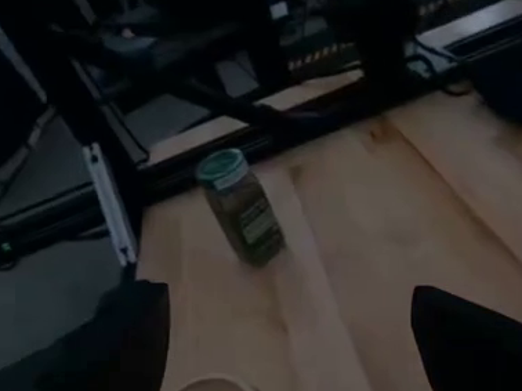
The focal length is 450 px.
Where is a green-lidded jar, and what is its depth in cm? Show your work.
Position in the image: (242, 205)
Endpoints: (214, 154), (269, 259)
Size in the image = √((269 − 214)² + (259 − 154)²) = 119 px
Physical size ≈ 11.2 cm
Distance from the camera = focal length × physical size ÷ size in the image = 450 × 11.2 ÷ 119 = 42.4 cm
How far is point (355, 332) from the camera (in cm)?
34.1
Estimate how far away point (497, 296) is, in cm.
32.1
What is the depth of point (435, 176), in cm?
44.1
